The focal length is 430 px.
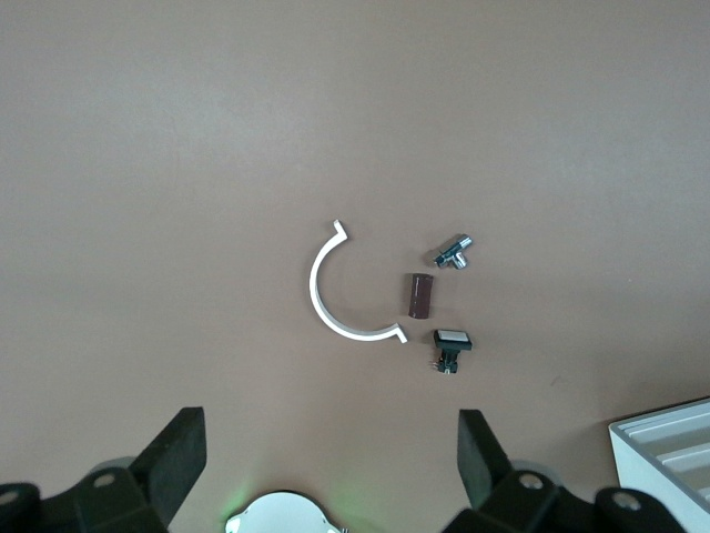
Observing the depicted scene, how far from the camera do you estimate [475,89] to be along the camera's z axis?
580 millimetres

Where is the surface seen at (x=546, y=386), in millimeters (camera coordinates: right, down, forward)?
(289, 178, 659)

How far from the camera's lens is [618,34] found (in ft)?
1.858

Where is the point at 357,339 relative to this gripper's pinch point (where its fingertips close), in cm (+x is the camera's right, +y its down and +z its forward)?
(0.9, 3.6, 46.2)

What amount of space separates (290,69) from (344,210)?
0.202 meters

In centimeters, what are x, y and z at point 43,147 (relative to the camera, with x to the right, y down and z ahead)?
(-44.0, -17.4, 59.6)

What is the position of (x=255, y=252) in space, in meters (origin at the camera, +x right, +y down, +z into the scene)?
(-0.149, -0.027, 0.622)

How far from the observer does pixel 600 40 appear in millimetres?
567

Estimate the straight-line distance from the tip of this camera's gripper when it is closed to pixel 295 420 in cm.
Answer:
54.1

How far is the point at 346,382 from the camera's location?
0.659 m

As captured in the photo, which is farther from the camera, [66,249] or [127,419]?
[127,419]

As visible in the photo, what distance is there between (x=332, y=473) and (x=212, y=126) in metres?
0.557

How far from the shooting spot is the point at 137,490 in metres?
0.101

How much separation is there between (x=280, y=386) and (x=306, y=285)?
0.165 m

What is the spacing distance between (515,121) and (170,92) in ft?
1.553

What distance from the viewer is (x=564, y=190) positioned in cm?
60.4

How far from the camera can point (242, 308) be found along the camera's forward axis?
638 millimetres

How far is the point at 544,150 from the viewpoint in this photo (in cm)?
59.4

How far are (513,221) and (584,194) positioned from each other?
0.347ft

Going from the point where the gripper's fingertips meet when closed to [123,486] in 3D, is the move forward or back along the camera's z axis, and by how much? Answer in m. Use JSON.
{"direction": "back", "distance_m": 0.063}

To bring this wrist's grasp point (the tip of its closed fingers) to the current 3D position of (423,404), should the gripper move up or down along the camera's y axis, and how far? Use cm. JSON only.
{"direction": "down", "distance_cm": 14.4}

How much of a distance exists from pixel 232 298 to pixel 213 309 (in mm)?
34

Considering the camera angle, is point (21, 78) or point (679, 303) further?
point (679, 303)

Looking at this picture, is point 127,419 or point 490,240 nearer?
point 490,240

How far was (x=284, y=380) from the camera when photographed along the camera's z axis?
0.658 m
